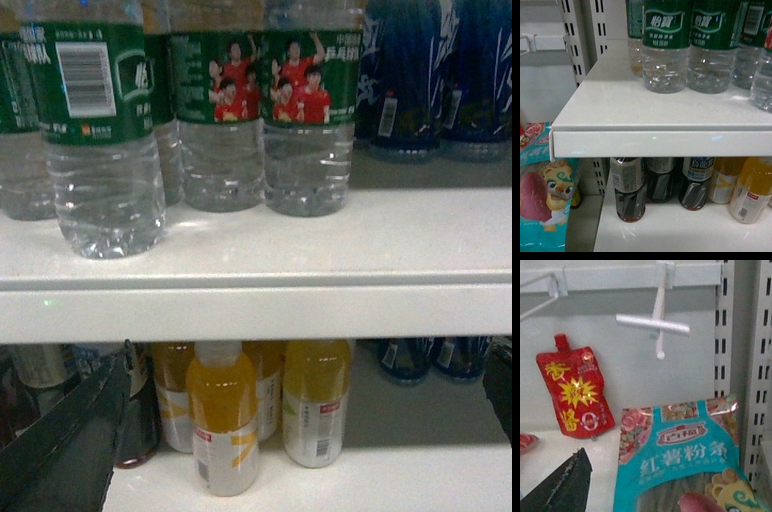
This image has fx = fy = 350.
Input: Is the red pouch located at x=575, y=393 farther from the camera than the teal noodle packet located at x=691, y=510, or is it the other way around?
Output: The red pouch.
Input: The red pouch located at x=575, y=393 and the teal noodle packet located at x=691, y=510: distance?
Output: 28.8cm.
Input: How much distance separates the camera from the spot at pixel x=670, y=502?
Output: 41.7cm.
